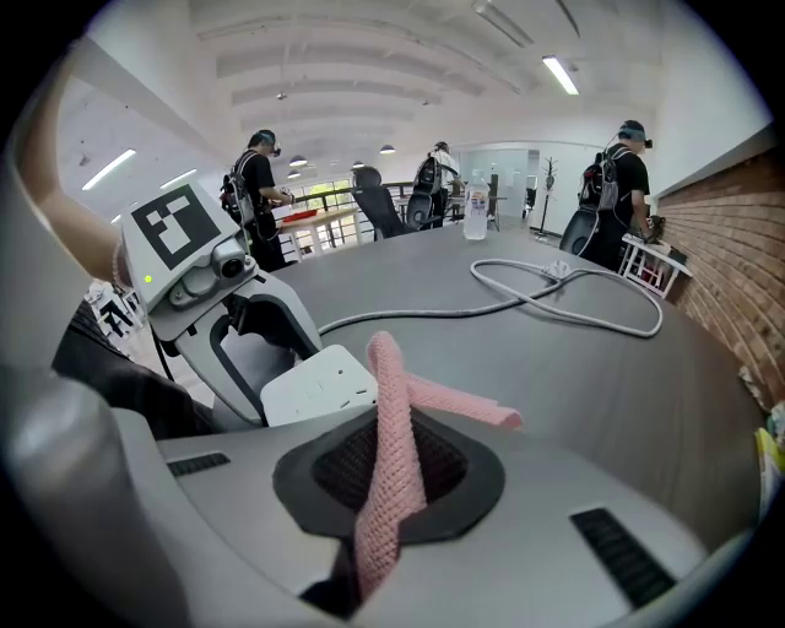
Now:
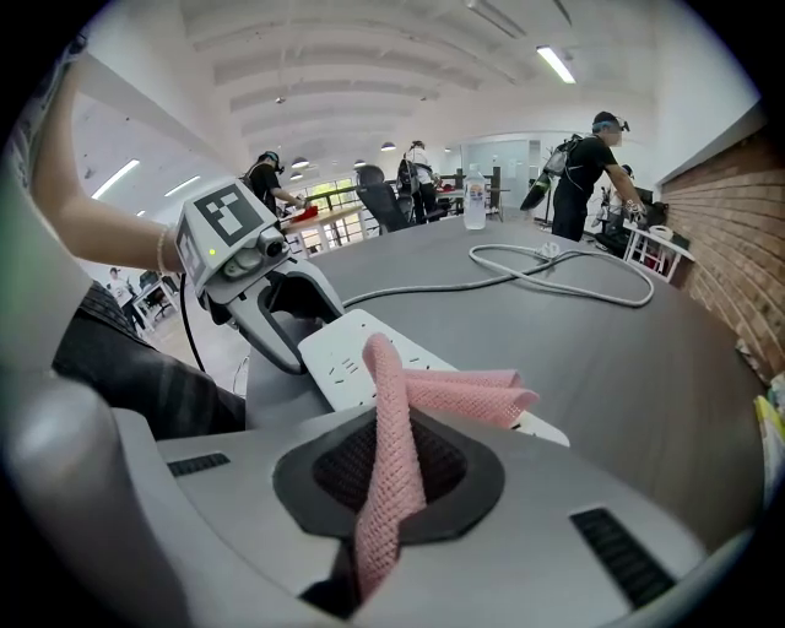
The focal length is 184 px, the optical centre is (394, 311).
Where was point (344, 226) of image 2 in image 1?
[339, 227]
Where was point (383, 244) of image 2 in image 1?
[376, 253]
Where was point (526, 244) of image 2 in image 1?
[532, 261]
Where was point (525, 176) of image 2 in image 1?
[522, 184]
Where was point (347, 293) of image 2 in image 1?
[330, 316]
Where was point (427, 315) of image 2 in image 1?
[422, 351]
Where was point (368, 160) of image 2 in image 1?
[367, 161]
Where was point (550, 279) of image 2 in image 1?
[560, 304]
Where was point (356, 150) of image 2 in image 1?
[355, 151]
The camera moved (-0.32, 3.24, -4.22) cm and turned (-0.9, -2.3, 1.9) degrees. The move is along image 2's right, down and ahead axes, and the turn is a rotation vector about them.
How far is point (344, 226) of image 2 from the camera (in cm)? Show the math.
Same point in image 1: (339, 227)
Lens distortion: small
Without the rotation = (339, 227) rotated by (0.9, 2.3, -1.9) degrees = (344, 226)
Parallax in x = 344 - 344 = 0 px, too small to triangulate
Depth ≈ 331.7 cm
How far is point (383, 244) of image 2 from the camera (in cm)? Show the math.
Same point in image 1: (376, 253)
Lens distortion: small
Without the rotation = (376, 253) rotated by (0.9, 2.3, -1.9) degrees = (381, 251)
Parallax in y = 251 - 244 = 7 px, too small to triangulate
Depth ≈ 52.2 cm
